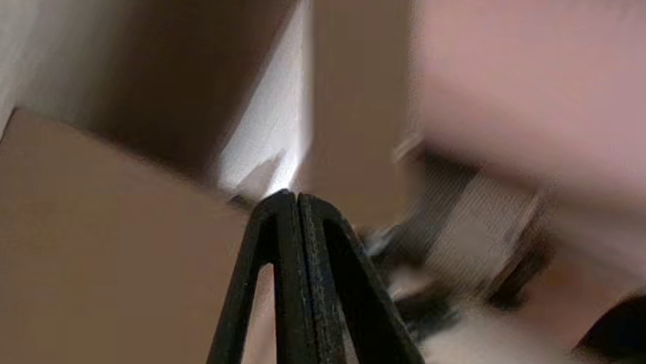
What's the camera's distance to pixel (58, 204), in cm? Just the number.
22.5
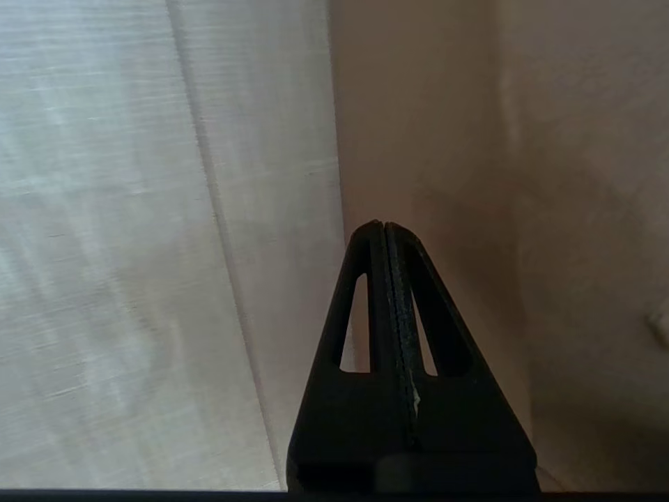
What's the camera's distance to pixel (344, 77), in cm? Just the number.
15.7
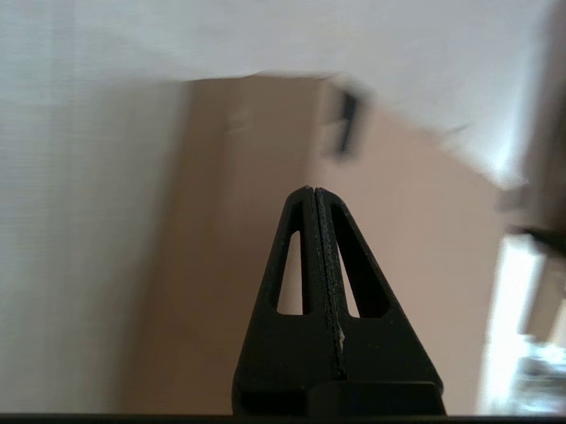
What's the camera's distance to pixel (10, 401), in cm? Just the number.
19.5
